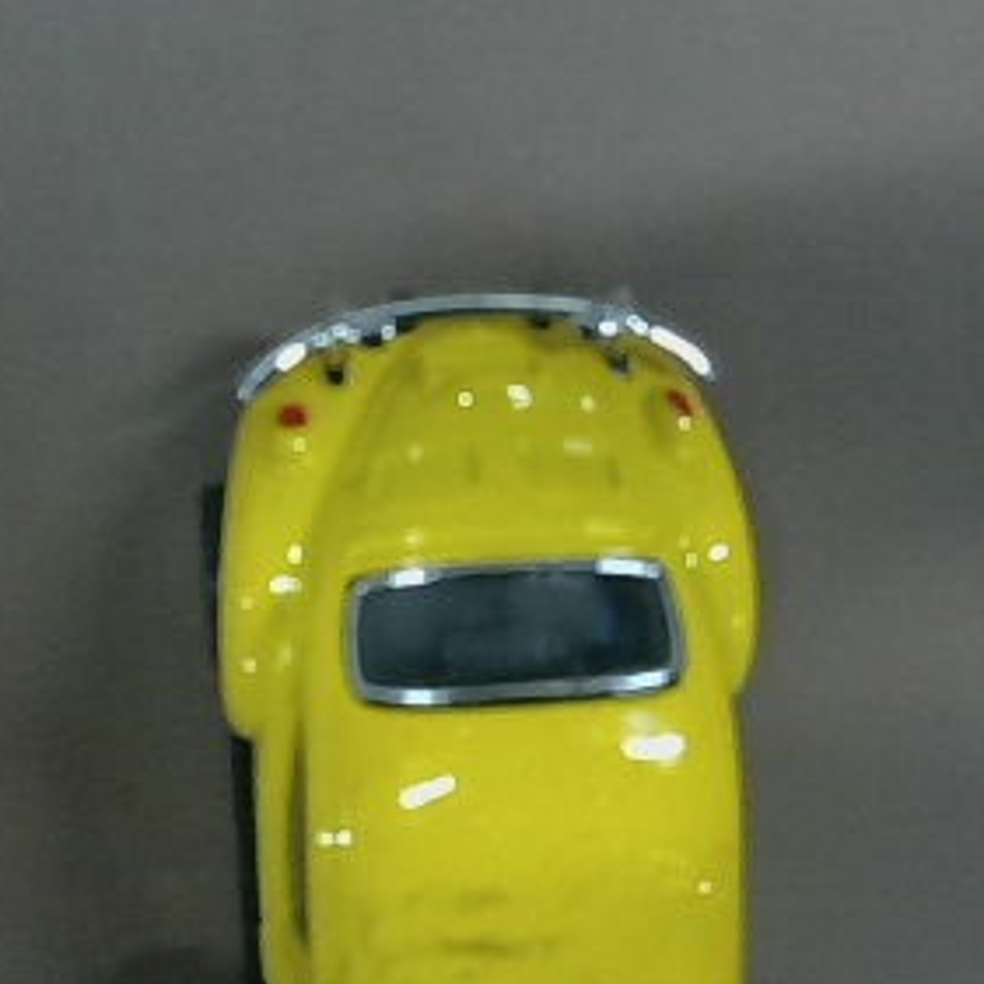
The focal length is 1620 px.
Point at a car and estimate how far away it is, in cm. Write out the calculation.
Location: (492, 593)
Edge pixels: (253, 815), (740, 815)
Size in the image = 740 − 253 = 487 px
Physical size ≈ 4.1 cm
Depth = focal length × physical size / size in the image = 1620 × 4.1 / 487 = 13.6 cm
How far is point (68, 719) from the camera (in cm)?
15.8
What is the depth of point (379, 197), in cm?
15.0
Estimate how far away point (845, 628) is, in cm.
16.7
